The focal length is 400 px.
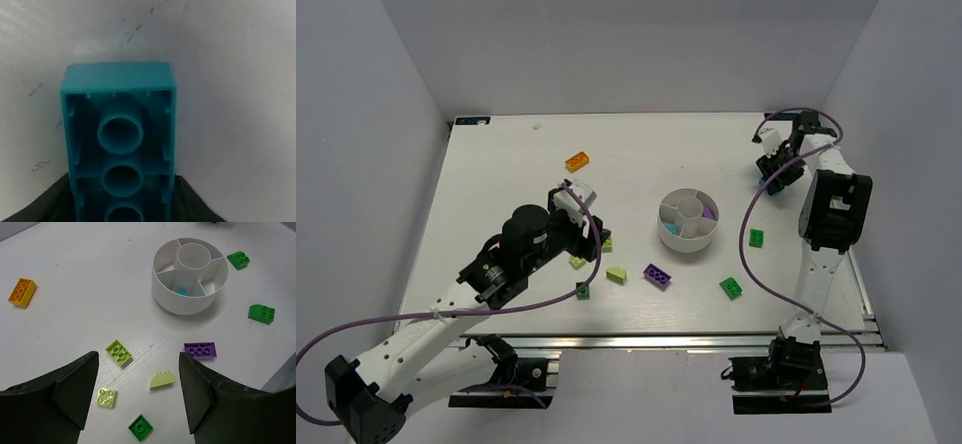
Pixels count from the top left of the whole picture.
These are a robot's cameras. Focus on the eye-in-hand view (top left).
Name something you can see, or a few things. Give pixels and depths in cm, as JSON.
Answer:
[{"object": "cyan lego", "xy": [119, 162], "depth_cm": 12.1}]

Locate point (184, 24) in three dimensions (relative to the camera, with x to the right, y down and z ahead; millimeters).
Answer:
(11, -26, 124)

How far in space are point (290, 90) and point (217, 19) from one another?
0.118ft

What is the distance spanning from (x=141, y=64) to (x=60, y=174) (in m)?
0.05

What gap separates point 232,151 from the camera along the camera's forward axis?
14.6 centimetres

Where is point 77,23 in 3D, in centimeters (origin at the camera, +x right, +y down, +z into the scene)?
(-2.1, -2.6, 12.2)

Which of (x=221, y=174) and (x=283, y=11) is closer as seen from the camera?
(x=283, y=11)

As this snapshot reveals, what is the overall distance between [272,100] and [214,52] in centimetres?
2.7

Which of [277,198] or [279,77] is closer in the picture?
[279,77]

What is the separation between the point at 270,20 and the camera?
0.12 meters

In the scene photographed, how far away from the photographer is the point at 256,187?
0.506 feet

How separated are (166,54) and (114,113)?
2.8 centimetres

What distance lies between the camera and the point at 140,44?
0.13 m

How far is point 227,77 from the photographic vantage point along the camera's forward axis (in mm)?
132

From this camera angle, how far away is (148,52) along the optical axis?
0.13 meters

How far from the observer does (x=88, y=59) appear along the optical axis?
127 millimetres

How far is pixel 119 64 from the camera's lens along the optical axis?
4.96 inches
